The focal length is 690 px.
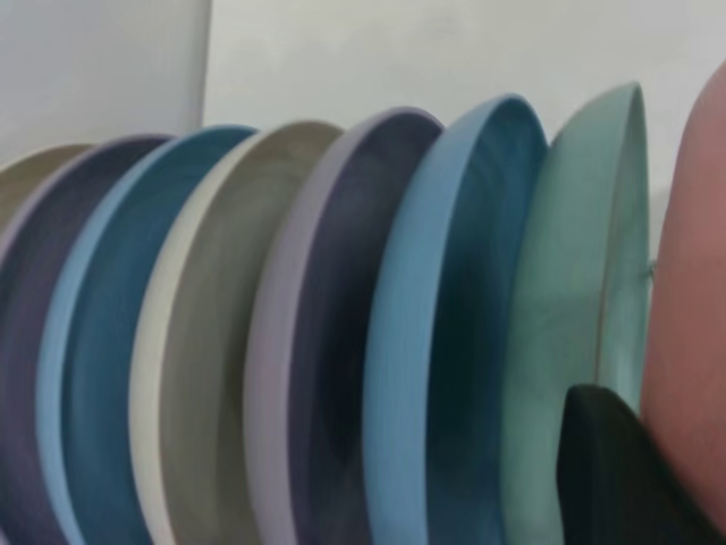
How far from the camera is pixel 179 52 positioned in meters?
0.499

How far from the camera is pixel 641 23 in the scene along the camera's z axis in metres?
0.324

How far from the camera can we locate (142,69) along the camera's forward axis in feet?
1.621

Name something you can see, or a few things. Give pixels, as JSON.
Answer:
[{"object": "pink plate", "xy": [693, 342]}, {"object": "teal-green plate", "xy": [566, 329]}]
